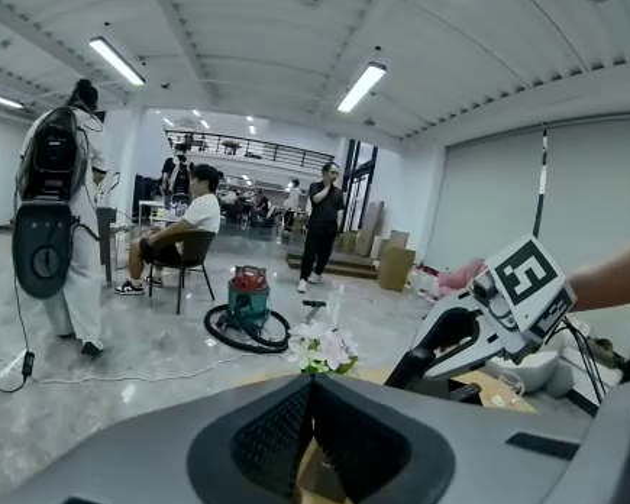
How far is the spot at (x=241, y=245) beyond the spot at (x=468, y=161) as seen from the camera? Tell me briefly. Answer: By about 3.8 ft.
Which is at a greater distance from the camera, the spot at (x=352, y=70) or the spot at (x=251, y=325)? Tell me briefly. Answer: My answer is the spot at (x=352, y=70).
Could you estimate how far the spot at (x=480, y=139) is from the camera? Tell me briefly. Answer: It's 8.6 ft away.
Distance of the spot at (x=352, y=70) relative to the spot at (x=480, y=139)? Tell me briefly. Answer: Best guess: 6.7 ft.
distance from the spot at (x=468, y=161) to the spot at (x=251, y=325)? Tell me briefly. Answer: That's roughly 11.9 ft.
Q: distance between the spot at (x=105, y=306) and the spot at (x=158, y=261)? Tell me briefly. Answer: I get 2.0 ft.
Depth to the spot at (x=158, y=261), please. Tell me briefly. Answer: Approximately 5.0 ft.
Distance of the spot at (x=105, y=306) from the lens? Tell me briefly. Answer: Somewhere near 4.3 ft.
